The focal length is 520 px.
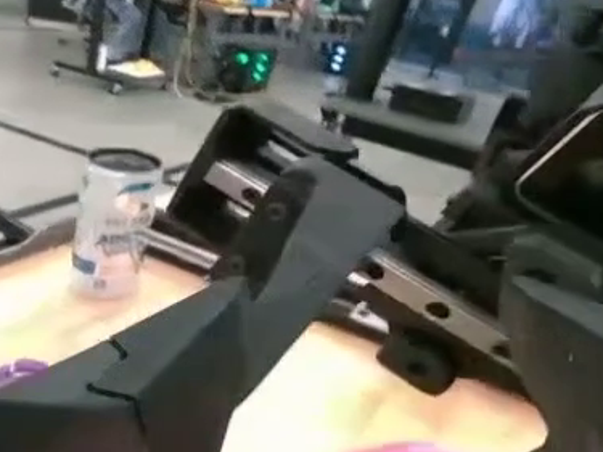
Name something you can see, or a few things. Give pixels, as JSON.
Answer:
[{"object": "small clear jar", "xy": [118, 222]}]

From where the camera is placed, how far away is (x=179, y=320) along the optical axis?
0.081 metres

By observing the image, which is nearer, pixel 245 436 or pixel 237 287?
pixel 237 287

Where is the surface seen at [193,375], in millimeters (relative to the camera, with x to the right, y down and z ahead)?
(-16, 22, 76)

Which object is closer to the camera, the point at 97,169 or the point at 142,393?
the point at 142,393

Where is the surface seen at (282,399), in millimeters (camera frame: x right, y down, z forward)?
(-15, 139, 421)

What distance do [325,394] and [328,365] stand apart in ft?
0.119

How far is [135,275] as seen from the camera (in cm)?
46.6

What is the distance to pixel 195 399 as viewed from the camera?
77 millimetres

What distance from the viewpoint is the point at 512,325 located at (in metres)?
0.103

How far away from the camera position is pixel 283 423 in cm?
39.8

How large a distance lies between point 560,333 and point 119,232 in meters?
0.385

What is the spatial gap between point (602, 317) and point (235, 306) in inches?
2.38

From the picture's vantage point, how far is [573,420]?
0.082m

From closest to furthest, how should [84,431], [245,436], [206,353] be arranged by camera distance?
1. [84,431]
2. [206,353]
3. [245,436]

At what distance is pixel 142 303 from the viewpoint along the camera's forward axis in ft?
1.559

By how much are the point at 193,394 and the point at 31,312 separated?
417mm

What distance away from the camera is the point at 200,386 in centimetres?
7.9
